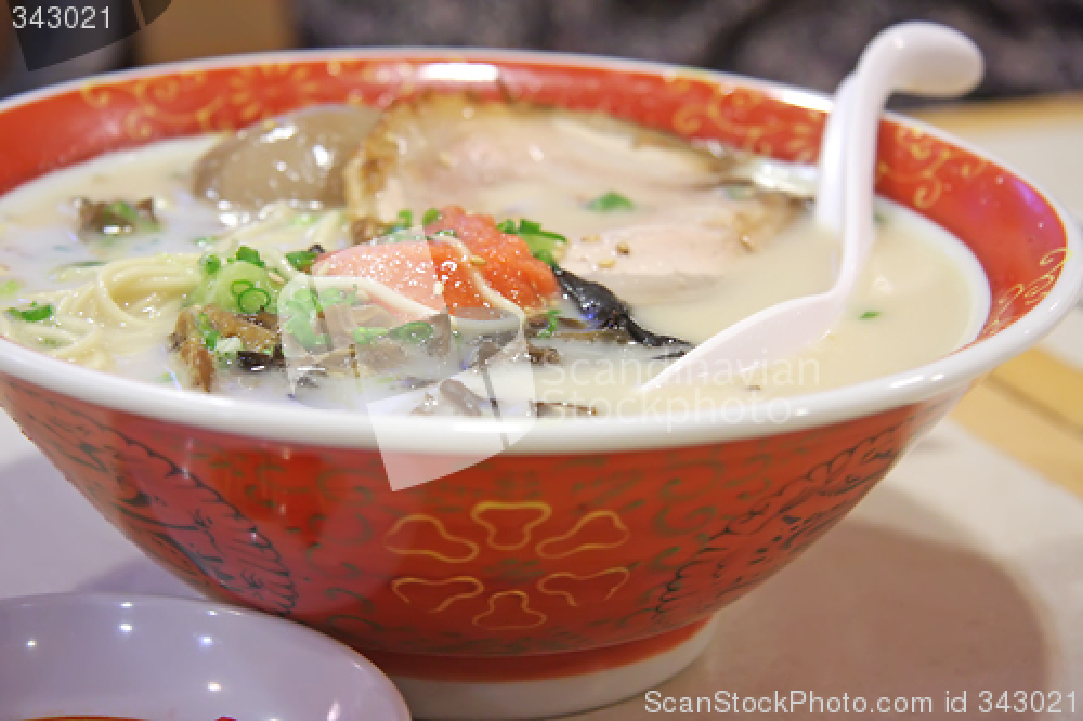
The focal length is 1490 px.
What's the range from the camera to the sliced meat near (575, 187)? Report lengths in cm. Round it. 34 centimeters.
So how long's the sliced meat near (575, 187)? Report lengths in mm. 96 millimeters.
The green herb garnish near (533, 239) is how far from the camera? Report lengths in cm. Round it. 29 centimeters.
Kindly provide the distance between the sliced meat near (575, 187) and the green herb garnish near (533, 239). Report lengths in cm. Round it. 5 centimeters.
